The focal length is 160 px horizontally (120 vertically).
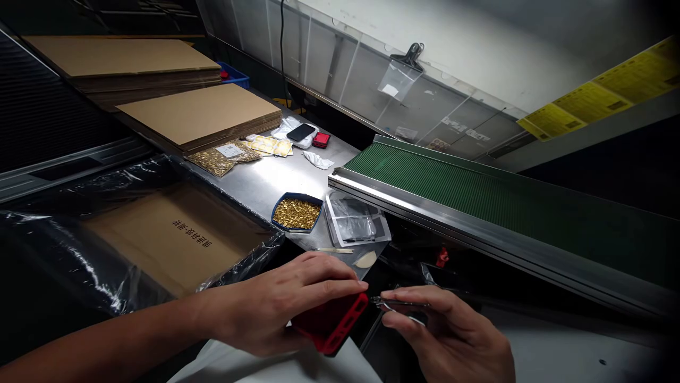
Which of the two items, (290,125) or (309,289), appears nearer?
(309,289)

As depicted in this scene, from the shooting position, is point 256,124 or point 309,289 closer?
point 309,289

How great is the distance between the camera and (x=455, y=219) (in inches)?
17.58

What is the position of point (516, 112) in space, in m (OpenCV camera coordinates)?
(0.524, -0.306, 0.479)

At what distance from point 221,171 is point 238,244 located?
14.72 inches

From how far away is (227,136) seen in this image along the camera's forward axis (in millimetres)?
704

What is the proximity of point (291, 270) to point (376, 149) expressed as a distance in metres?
0.656

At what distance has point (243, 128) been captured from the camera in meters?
0.737

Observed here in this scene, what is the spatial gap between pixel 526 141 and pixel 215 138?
111.1 cm

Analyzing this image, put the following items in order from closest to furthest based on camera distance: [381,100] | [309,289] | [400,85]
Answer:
[309,289]
[400,85]
[381,100]

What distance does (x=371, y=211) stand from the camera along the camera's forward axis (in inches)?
27.51

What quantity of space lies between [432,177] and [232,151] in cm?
79.7

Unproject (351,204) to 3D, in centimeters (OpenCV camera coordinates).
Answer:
(6.1, 7.3, 70.3)

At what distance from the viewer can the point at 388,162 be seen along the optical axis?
0.636m

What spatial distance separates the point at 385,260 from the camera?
45.59 inches

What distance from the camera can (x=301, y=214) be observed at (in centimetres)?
60.4

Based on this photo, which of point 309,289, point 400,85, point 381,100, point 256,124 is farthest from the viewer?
point 256,124

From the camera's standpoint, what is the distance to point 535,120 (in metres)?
0.381

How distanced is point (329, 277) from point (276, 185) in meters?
1.396

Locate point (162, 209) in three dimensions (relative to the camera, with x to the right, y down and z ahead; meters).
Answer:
(-0.667, 0.094, 0.627)

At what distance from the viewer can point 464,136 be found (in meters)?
0.607

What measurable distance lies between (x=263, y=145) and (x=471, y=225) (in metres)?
0.876

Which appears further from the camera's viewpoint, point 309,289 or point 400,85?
point 400,85
